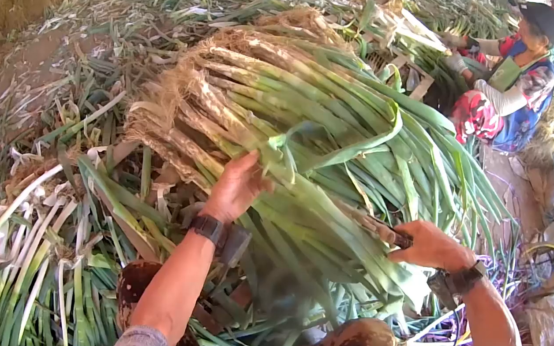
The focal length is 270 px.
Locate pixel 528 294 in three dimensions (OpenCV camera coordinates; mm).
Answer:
(1297, 621, 829)

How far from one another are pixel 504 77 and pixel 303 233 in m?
1.103

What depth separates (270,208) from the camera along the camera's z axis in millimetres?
542

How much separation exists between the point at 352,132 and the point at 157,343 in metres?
0.540

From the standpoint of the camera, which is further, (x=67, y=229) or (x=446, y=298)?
(x=67, y=229)

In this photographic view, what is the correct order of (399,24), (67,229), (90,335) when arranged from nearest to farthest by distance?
1. (90,335)
2. (67,229)
3. (399,24)

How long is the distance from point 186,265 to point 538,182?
7.550 ft

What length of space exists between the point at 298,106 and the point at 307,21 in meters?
0.501

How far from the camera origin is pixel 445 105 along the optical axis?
3.862ft

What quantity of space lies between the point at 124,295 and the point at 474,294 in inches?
21.72

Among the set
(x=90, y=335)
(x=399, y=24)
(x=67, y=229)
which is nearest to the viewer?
(x=90, y=335)

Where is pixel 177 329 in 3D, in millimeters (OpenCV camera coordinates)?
(-147, 221, 322)

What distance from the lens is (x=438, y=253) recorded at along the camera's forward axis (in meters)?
0.335

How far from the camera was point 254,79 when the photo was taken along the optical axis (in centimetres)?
68.6

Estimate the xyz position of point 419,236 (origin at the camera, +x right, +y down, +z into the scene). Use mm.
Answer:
(224, 99, 375)

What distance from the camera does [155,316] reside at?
304 mm

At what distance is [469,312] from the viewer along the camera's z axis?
28.6 cm

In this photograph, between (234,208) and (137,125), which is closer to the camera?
(234,208)

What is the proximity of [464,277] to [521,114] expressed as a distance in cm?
103.6

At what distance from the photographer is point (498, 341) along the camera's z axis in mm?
229

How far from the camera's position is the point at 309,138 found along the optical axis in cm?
61.4

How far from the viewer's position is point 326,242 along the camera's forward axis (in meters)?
0.519
